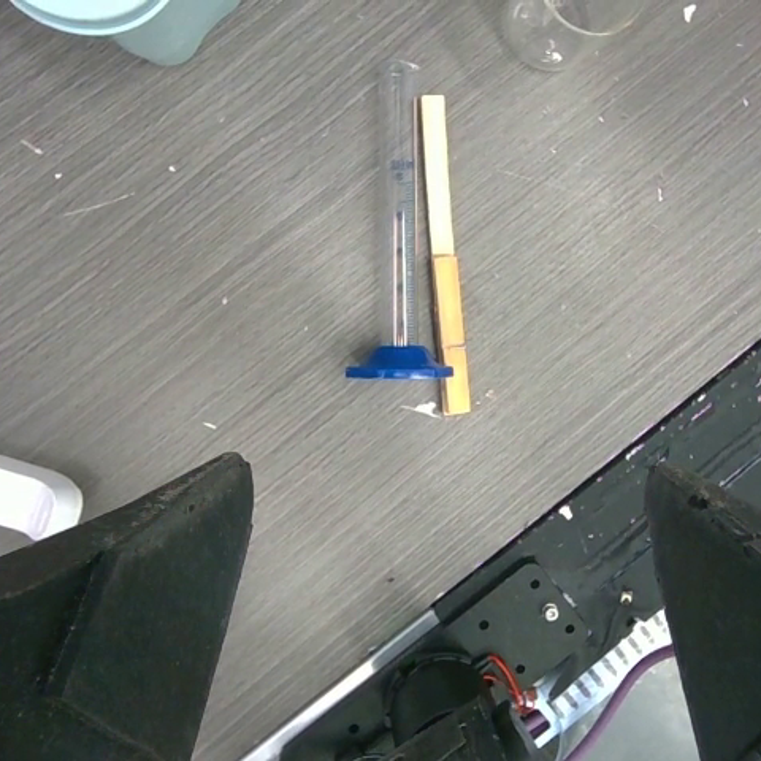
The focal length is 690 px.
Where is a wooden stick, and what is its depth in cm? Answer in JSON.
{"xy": [451, 336], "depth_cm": 38.3}
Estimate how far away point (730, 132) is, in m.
0.416
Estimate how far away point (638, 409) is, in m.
0.431
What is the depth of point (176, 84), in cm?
35.2
